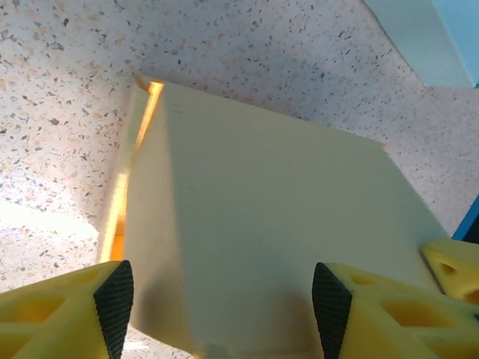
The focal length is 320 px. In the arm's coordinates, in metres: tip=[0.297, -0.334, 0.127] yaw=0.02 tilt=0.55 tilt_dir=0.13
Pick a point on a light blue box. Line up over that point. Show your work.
Light blue box: pixel (427, 3)
Where the gripper would land: (222, 278)
Gap right in the picture ≈ 0.199 m
Gap up in the picture ≈ 0.078 m
Picture right, in the arm's axes = (cos(yaw), sin(yaw)) = (cos(0.02), sin(0.02)) = (1.000, 0.020)
Picture up, in the arm's axes = (-sin(yaw), cos(yaw)) = (-0.020, 1.000)
Move = gap right × picture right + gap up × picture up = 0.199 × (1.000, 0.020) + 0.078 × (-0.020, 1.000) = (0.197, 0.082) m
Goal = tip + move = (0.297, -0.334) + (0.197, 0.082) = (0.494, -0.252) m
Distance to move = √(0.197² + 0.082²) = 0.213 m
Lined up already (within 0.02 m)? 0.213 ≥ 0.02, so no
